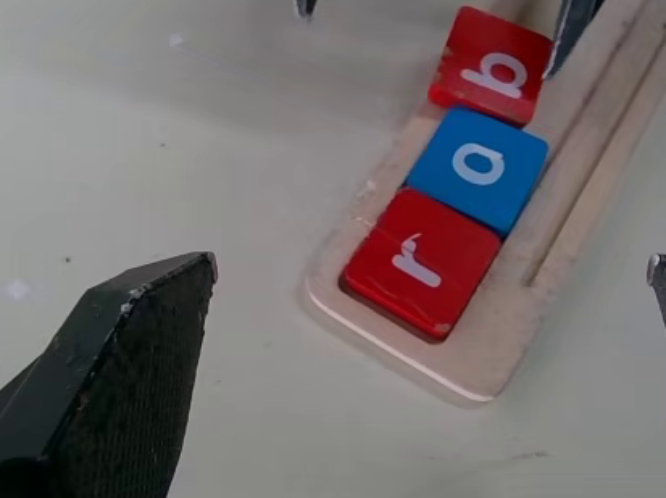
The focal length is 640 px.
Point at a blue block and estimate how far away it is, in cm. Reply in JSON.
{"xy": [481, 166], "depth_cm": 17.7}
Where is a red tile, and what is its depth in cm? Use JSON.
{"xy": [420, 266], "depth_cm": 16.5}
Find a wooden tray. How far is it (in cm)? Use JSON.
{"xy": [599, 102], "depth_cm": 19.3}
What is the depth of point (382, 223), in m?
0.17
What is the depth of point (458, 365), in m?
0.16
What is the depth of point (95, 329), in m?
0.07
